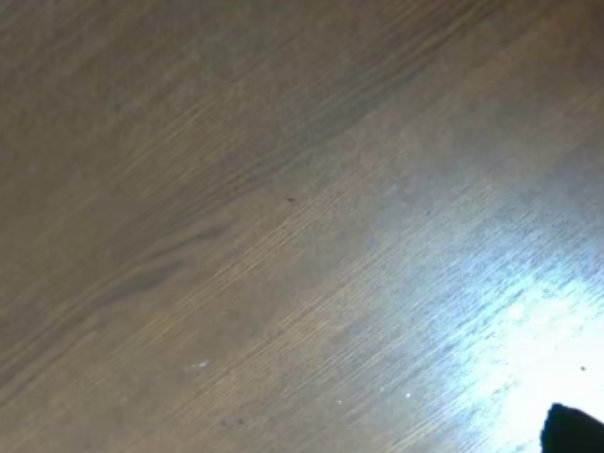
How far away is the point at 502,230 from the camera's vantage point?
39.8 cm

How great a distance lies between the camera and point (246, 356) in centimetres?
37.5

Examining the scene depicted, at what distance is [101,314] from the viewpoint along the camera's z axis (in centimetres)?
35.7

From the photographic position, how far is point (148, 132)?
354 mm

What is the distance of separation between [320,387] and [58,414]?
0.170 m

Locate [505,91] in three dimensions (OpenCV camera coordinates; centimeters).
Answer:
(12.6, -8.5, 39.1)

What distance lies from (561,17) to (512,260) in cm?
15.6

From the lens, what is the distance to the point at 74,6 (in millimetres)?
340

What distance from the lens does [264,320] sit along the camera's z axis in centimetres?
37.5

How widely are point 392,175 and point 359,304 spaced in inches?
3.31

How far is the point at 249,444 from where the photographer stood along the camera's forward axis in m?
0.380

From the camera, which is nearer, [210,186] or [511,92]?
[210,186]

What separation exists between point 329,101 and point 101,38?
145 mm

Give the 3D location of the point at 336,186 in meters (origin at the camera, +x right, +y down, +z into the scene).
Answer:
(0.020, -0.025, 0.377)

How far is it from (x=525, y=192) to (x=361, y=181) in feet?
0.350

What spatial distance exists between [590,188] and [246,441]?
276 mm

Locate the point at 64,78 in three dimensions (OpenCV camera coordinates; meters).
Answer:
(-0.146, -0.091, 0.342)

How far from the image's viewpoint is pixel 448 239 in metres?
0.392

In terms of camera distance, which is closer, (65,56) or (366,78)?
(65,56)

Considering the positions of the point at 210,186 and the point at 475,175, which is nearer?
the point at 210,186

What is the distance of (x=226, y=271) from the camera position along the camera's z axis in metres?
0.369
